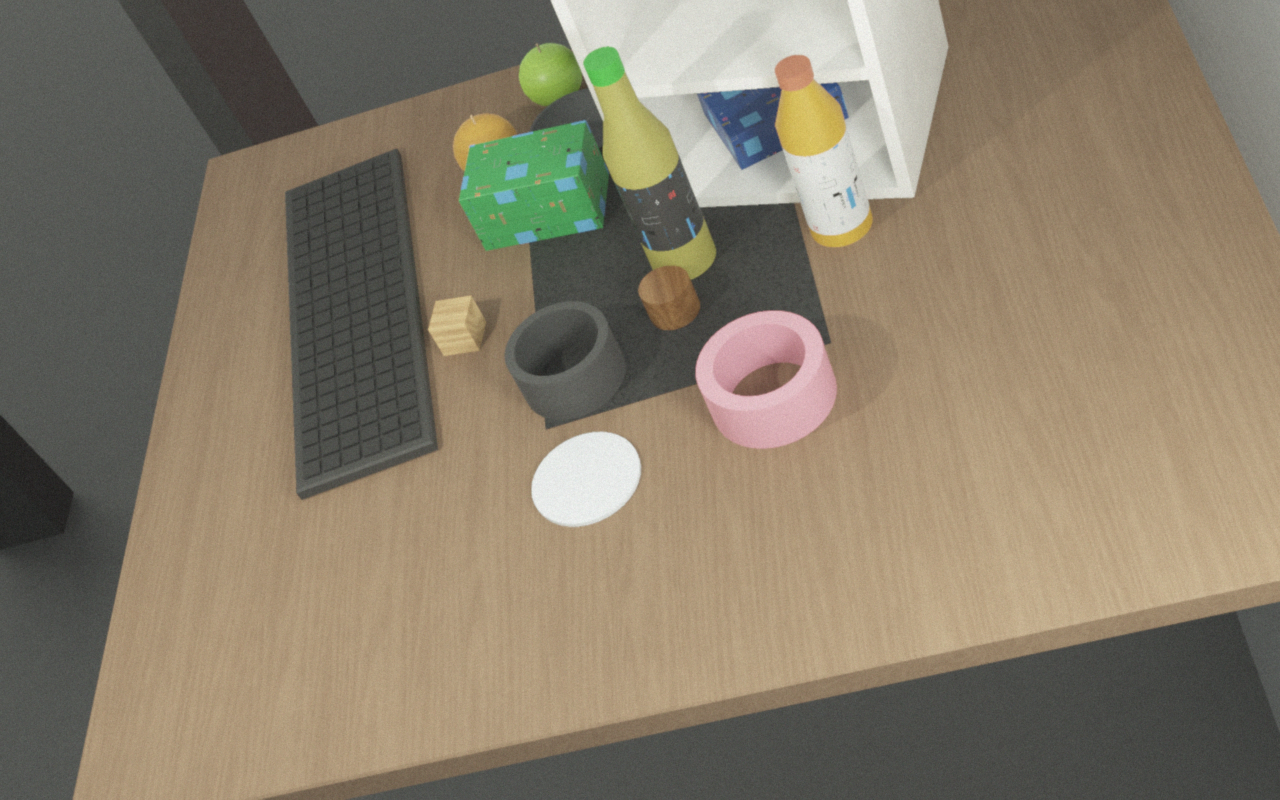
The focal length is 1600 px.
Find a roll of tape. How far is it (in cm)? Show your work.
Position in the image: (555, 339)
Edge pixels: (517, 384), (613, 336)
Size in pixels = √((613 − 517)² + (384 − 336)²) = 107 px
True size ≈ 9.0 cm
Depth = focal length × true size ÷ size in pixels = 1600 × 9.0 ÷ 107 = 134.6 cm
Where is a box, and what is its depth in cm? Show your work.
Position in the image: (535, 186)
Edge pixels: (522, 134), (545, 238)
Size in pixels = √((545 − 522)² + (238 − 134)²) = 107 px
True size ≈ 10.1 cm
Depth = focal length × true size ÷ size in pixels = 1600 × 10.1 ÷ 107 = 151.0 cm
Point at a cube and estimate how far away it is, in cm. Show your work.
Position in the image: (457, 325)
Edge pixels: (428, 329), (485, 321)
Size in pixels = √((485 − 428)² + (329 − 321)²) = 58 px
True size ≈ 5.5 cm
Depth = focal length × true size ÷ size in pixels = 1600 × 5.5 ÷ 58 = 151.7 cm
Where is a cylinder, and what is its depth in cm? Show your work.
Position in the image: (669, 297)
Edge pixels: (656, 269), (682, 326)
Size in pixels = √((682 − 656)² + (326 − 269)²) = 63 px
True size ≈ 5.5 cm
Depth = focal length × true size ÷ size in pixels = 1600 × 5.5 ÷ 63 = 139.7 cm
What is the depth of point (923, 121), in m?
1.437
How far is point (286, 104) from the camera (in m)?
3.330
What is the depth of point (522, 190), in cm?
148.3
